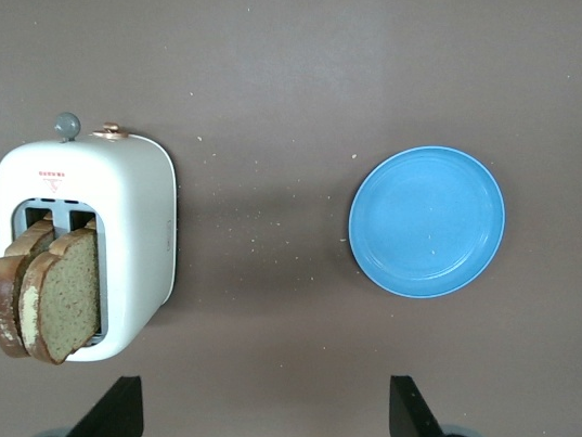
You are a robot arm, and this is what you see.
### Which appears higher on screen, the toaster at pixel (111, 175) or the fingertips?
The toaster at pixel (111, 175) is higher in the picture.

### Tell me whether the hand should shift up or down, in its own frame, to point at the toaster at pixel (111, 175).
In the gripper's own frame, pointing straight at the toaster at pixel (111, 175) requires the gripper to move up.

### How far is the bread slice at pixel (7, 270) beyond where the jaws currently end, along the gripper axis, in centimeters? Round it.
Around 18 cm forward.

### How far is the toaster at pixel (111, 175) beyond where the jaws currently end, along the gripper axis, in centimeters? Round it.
Around 23 cm forward.

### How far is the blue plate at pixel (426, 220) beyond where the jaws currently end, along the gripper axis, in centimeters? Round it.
Around 39 cm forward.

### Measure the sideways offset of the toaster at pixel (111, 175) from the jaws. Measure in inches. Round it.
Roughly 6 in to the left.

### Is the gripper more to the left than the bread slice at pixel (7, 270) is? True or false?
false

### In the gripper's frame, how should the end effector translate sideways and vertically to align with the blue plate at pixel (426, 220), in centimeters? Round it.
You'd move 18 cm to the right and 4 cm up.

